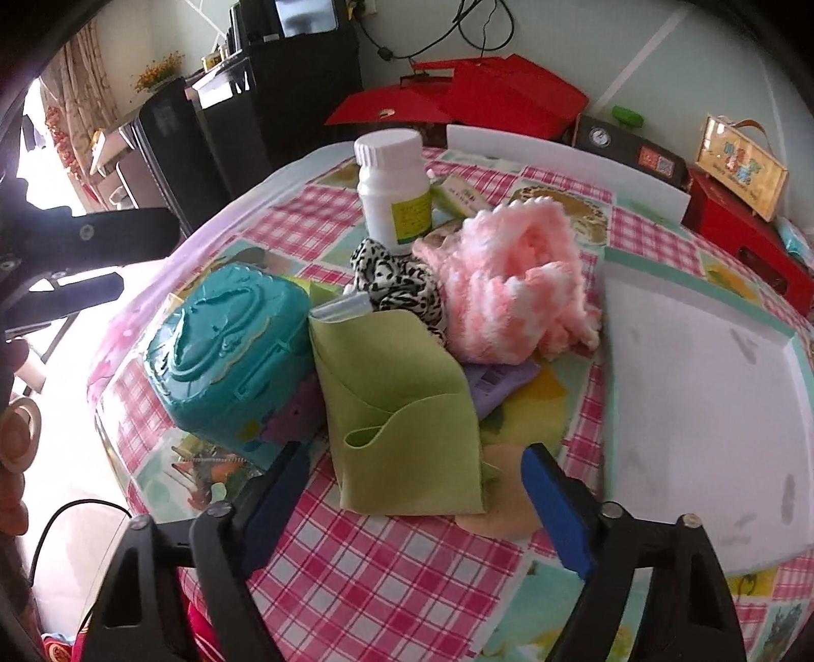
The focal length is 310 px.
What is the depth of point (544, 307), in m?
0.12
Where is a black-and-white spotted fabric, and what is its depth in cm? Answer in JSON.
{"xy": [397, 283], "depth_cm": 15.8}
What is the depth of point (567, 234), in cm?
16.3
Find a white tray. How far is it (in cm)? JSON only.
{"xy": [671, 389], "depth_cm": 15.9}
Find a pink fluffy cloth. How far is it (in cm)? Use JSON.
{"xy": [510, 311], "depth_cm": 12.6}
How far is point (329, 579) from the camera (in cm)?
12.6
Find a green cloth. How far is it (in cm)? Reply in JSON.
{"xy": [402, 419], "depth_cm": 11.9}
